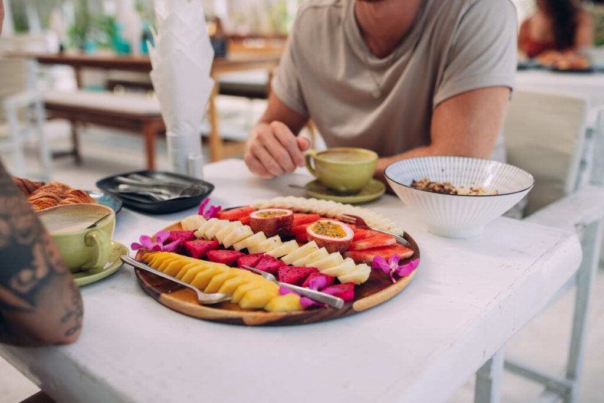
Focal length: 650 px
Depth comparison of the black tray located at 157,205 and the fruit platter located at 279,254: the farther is the black tray.
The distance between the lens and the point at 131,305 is 0.745 meters.
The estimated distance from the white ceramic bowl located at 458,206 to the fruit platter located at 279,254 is 0.252 meters.
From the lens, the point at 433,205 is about 0.890 meters away.
